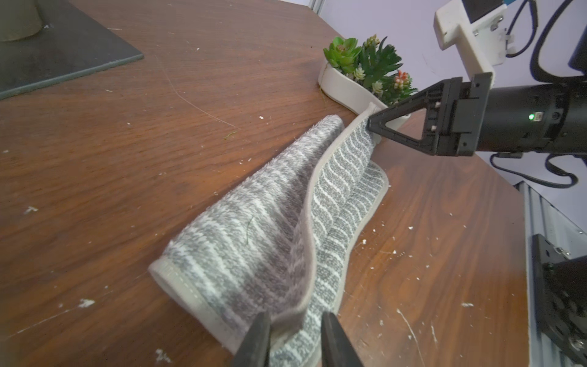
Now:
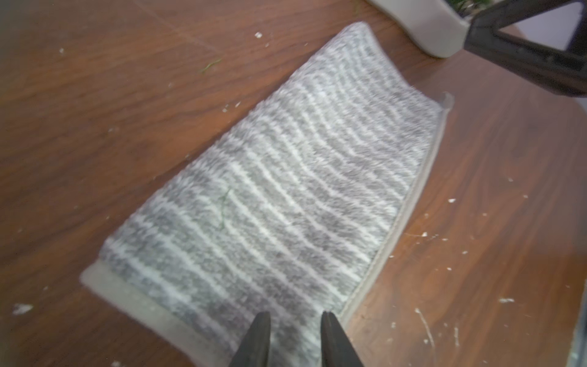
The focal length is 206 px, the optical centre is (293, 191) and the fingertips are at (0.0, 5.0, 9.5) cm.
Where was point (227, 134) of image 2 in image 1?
[250, 179]
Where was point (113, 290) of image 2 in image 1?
[173, 276]
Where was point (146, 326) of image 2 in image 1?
[190, 309]
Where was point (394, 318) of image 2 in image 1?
[381, 317]
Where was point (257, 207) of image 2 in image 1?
[270, 232]
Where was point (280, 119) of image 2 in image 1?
[287, 174]
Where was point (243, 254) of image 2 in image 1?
[259, 266]
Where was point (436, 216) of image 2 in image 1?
[401, 239]
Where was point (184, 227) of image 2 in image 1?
[222, 239]
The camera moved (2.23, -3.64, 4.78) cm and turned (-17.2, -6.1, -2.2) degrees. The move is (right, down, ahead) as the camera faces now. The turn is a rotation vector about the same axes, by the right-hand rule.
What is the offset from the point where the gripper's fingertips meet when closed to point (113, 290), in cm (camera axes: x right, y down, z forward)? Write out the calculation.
Match in image 1: (173, 276)
Lens distortion: small
Corrected for the turn = (173, 276) rotated by (17.2, 6.1, 2.2) degrees = (206, 204)
Shift in x = 206 - 113 = 93 px
Pixels from centre = 206 - 293 = -87 px
Depth = (focal length * move right - pixels from centre * move ahead) / shift = (206 * 2.23 - (-87) * 4.78) / 93 = (459.38 - (-415.86)) / 93 = 875.24 / 93 = 9.4 cm
Right of the camera: about -8.3 cm
Down from the camera: about 4.2 cm
Offset = (right, down, depth) - fingertips = (-8.3, 4.2, 9.4) - (0.0, 5.0, 9.5) = (-8.3, -0.8, -0.1) cm
Would the fingertips close on that exact spot? no
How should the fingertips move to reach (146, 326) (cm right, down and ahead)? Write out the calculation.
Match in image 1: (190, 309)
Lens distortion: small
Corrected for the turn = (190, 309) rotated by (17.2, 6.1, 2.2) degrees = (223, 231)
Shift in y = 231 - 326 = -95 px
Pixels from centre = 231 - 191 = 40 px
Depth = (focal length * move down - pixels from centre * move ahead) / shift = (206 * (-3.64) - 40 * 4.78) / (-95) = (-749.84 - 191.2) / (-95) = -941.04 / (-95) = 9.9 cm
Right of the camera: about -7.1 cm
Down from the camera: about 6.1 cm
Offset = (right, down, depth) - fingertips = (-7.1, 6.1, 9.9) - (0.0, 5.0, 9.5) = (-7.1, 1.1, 0.4) cm
Would the fingertips close on that exact spot? no
